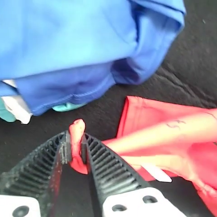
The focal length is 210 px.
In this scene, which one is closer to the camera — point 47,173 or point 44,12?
point 47,173

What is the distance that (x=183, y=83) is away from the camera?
25.5cm

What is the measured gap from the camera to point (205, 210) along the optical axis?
268mm

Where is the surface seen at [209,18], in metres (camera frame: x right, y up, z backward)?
(0.118, 0.106, -0.251)

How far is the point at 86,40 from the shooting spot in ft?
0.523

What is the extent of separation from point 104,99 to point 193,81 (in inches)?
4.27

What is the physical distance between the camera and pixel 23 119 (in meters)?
0.180

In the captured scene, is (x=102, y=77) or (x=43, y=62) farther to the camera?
(x=102, y=77)

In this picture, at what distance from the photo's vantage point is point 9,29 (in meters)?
0.131

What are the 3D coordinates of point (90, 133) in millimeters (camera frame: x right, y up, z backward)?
(-22, -30, -244)

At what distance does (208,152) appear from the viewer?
0.231 meters

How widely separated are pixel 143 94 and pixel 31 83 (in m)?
0.142

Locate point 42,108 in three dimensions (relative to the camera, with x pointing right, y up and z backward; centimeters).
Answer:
(-5.9, 0.0, -18.1)

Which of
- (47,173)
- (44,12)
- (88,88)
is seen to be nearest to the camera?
(47,173)

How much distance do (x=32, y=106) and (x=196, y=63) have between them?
0.198m

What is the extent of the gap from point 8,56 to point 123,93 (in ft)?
0.472

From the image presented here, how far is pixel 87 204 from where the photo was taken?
0.852 ft

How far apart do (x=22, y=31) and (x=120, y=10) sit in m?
0.091

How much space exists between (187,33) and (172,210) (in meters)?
0.226

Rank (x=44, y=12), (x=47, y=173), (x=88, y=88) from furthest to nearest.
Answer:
(x=88, y=88) > (x=44, y=12) > (x=47, y=173)

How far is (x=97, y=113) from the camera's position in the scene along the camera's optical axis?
0.243 m

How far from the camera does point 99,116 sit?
244 millimetres

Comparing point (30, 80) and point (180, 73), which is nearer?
point (30, 80)
